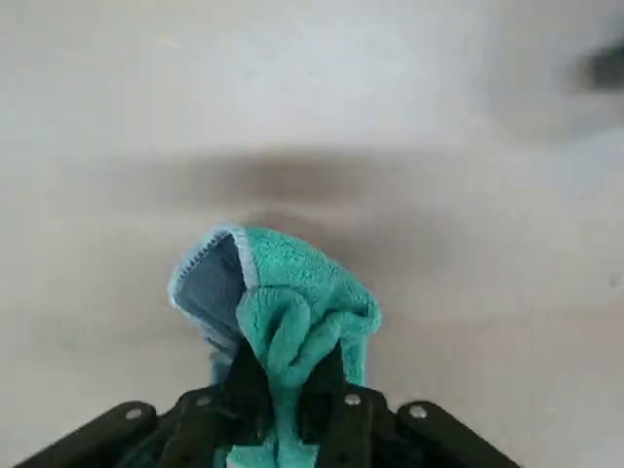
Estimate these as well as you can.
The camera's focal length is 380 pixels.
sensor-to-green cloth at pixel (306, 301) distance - 0.133 m
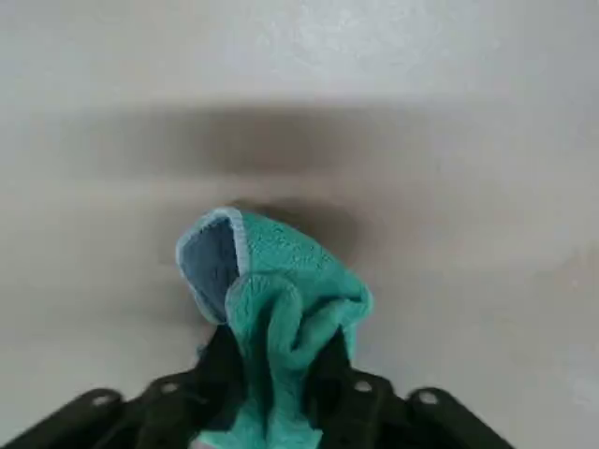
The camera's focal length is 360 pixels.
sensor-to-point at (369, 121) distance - 0.162 m
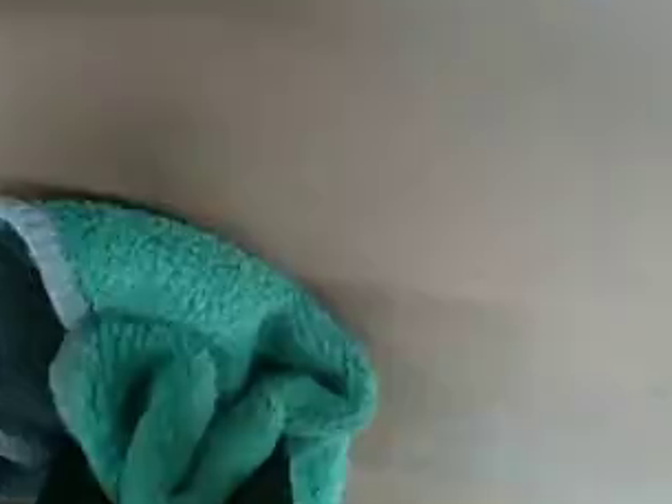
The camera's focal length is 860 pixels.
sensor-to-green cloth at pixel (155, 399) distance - 0.126 m
